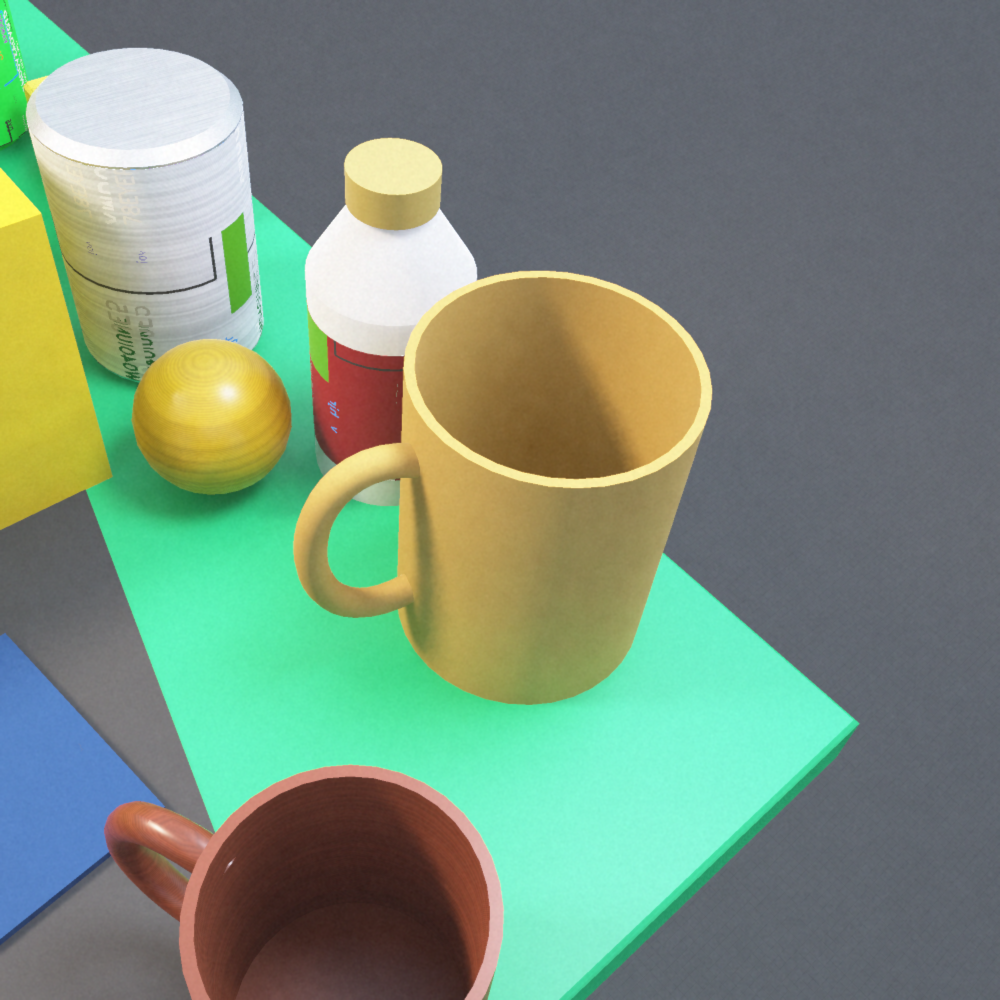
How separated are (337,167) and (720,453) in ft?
2.540

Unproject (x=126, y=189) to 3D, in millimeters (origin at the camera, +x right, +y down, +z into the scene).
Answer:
(-127, -106, 381)

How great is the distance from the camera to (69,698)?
36.4 centimetres

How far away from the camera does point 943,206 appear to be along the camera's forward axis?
1.824 metres

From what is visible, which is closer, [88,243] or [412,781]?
[412,781]

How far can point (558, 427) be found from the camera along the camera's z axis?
39.5cm

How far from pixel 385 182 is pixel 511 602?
0.435 ft

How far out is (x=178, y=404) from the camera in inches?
15.07

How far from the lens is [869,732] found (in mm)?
1183

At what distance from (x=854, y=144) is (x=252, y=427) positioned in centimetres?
177.9

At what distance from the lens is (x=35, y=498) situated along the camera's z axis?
15.98 inches

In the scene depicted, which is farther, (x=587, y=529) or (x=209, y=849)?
(x=587, y=529)

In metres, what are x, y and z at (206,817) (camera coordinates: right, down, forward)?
(-0.090, 0.097, 0.343)

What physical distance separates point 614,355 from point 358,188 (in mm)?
96

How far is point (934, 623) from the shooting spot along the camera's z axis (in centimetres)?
128.2

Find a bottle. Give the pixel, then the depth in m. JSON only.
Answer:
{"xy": [376, 298], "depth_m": 0.355}

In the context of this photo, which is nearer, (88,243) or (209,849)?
(209,849)

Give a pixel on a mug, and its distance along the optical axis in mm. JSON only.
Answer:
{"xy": [323, 890], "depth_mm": 315}

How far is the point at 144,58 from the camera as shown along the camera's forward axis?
41.1 cm
